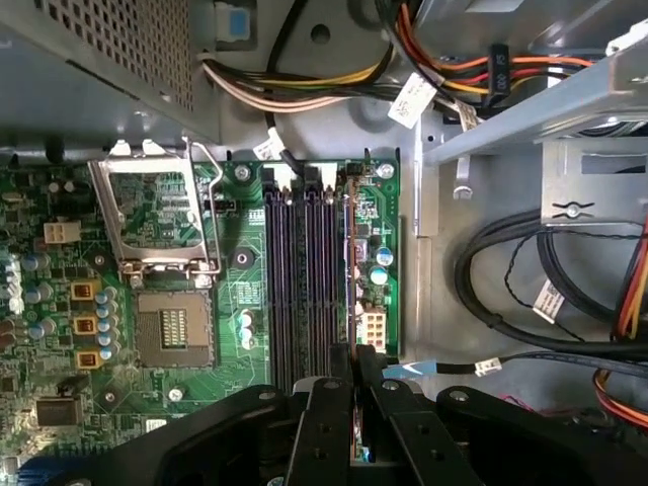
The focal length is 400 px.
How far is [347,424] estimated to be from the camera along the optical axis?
9.3 centimetres

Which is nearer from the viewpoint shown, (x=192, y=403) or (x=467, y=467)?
(x=467, y=467)

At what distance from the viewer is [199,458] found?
3.54 inches

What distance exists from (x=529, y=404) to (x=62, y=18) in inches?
10.43

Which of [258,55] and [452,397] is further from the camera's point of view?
[258,55]

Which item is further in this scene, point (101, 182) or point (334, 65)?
point (334, 65)

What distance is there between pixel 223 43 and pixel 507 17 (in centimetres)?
13.4

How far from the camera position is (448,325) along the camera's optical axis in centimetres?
22.6

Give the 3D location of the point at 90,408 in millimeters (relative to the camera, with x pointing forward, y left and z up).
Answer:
(216, 128, -88)

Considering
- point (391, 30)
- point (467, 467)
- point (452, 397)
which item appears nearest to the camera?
point (467, 467)

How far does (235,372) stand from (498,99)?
185mm

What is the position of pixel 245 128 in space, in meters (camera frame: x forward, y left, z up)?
(0.208, 0.041, 0.062)

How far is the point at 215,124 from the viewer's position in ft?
0.65

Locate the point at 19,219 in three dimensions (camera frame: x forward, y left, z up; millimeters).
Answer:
(205, 158, 15)

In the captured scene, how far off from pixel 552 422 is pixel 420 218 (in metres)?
0.13

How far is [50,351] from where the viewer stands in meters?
0.21

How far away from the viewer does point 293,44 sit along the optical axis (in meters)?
0.20

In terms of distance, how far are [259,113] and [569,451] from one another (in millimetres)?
187

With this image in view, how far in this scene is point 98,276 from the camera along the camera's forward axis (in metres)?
0.21

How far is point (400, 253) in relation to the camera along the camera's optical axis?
0.700ft

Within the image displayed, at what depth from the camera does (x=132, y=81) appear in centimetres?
11.5

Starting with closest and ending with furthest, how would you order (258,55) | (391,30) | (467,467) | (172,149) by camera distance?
(467,467)
(391,30)
(172,149)
(258,55)

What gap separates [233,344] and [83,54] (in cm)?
15.4
